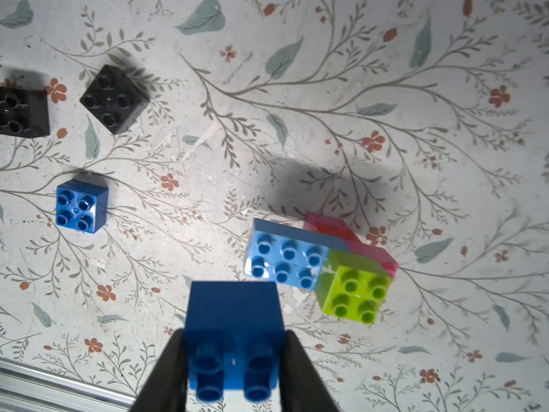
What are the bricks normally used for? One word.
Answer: Building
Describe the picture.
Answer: A gripper holds a blue toy brick above a floral-patterned surface with other colourful bricks on it.
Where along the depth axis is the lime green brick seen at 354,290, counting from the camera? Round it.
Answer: I'd estimate 16 cm.
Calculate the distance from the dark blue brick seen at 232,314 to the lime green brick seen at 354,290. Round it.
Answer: Just about 10 cm.
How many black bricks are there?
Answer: There are two black bricks.
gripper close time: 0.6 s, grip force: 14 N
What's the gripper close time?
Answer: 0.6 s
